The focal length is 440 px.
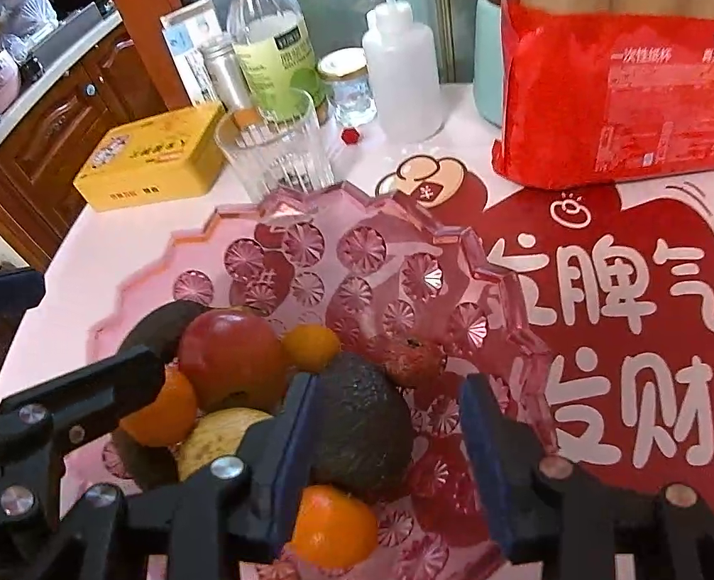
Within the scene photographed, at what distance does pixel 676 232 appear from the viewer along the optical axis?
272 millimetres

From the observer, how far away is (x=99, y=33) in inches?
43.33

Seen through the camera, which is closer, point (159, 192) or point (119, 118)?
point (159, 192)

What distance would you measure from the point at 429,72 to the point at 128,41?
57.91 inches

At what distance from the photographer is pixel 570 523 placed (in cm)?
6.0

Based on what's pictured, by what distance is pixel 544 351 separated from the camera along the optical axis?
0.179 m

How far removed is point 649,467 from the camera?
0.195 m

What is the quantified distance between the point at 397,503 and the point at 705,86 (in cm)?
35.8

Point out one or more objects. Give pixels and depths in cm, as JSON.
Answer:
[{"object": "avocado", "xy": [363, 422], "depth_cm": 20.0}]

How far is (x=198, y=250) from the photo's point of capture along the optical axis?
0.933 feet

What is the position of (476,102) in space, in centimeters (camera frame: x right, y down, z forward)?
(11.6, -18.5, 38.8)

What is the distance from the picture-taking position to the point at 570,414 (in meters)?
0.227

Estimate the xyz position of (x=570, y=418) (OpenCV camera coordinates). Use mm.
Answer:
(124, 77, 225)

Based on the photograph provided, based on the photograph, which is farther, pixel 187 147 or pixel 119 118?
pixel 119 118

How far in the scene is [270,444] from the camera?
89 mm

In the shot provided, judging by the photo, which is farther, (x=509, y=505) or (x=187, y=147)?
(x=187, y=147)

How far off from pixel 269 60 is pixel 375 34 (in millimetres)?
101

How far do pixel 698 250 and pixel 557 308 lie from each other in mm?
137
